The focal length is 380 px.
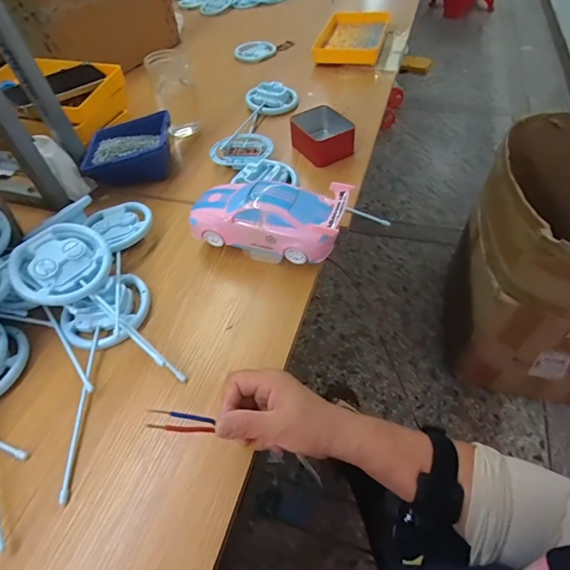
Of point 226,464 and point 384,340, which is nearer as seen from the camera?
point 226,464

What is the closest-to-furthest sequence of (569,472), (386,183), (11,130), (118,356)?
(118,356), (11,130), (569,472), (386,183)

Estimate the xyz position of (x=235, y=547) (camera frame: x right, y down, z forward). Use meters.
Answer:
(-0.125, 0.655, 1.010)

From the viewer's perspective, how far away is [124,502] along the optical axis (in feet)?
1.177

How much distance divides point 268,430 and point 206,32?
1.157 meters

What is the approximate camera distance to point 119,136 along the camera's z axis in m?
0.659

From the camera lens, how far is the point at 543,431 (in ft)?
3.377

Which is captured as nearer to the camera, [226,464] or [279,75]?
[226,464]

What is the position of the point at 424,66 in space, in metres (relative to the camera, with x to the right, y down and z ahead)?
(0.634, -0.999, 1.686)

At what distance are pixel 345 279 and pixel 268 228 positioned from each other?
3.173 feet

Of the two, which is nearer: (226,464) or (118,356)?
(226,464)

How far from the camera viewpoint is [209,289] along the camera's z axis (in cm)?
50.1

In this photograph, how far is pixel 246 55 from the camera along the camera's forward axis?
33.75 inches

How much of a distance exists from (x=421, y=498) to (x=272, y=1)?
49.40 inches

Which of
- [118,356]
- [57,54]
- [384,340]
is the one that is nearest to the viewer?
[118,356]

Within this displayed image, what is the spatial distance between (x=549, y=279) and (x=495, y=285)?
0.116 meters

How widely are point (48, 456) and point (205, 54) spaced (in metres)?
1.061

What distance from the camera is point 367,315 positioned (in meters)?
1.295

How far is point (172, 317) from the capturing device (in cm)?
47.6

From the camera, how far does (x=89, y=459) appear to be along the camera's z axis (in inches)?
15.03

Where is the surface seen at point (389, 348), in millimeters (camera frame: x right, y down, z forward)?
(328, 195, 1224)

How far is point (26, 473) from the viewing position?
1.245 ft

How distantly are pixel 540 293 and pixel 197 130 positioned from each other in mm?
752
